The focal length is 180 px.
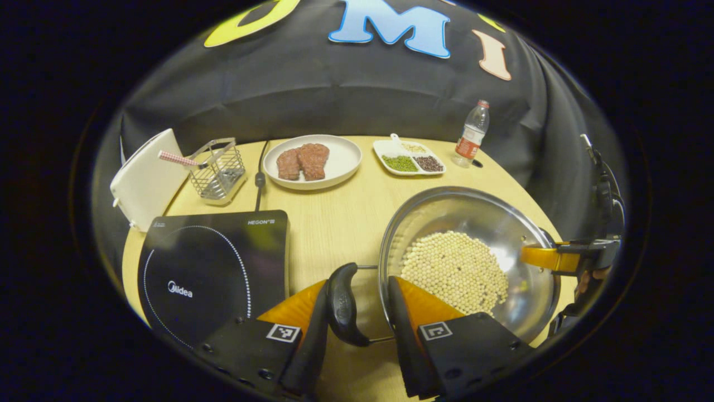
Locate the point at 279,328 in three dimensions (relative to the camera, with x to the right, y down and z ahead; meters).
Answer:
(-0.040, 0.073, 0.065)

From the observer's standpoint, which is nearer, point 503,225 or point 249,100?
point 503,225

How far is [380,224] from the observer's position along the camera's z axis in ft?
0.900

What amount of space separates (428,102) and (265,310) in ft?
2.110

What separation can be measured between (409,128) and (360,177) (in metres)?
0.310

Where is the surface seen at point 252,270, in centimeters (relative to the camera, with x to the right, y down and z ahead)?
(-10.5, 7.5, 14.6)

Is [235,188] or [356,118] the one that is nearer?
[235,188]

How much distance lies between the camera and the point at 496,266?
200 mm

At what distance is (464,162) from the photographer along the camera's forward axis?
42.1 cm

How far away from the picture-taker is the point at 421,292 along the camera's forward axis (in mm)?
114

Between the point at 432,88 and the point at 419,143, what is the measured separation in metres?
0.216

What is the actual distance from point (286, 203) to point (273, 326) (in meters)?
0.251

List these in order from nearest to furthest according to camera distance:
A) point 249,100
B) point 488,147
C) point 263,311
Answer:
point 263,311, point 249,100, point 488,147

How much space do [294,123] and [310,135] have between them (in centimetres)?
9.3

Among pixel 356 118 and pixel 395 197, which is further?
pixel 356 118

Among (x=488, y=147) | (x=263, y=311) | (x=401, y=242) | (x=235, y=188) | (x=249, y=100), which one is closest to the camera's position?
(x=263, y=311)

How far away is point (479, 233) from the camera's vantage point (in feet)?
0.765

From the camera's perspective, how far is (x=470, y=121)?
1.163 ft

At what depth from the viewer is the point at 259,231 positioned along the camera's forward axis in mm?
183

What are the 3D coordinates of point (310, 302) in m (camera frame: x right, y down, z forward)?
(-0.032, 0.078, 0.105)

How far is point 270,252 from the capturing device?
16.6 centimetres

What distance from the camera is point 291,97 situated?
379 mm

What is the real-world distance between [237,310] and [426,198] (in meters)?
0.250
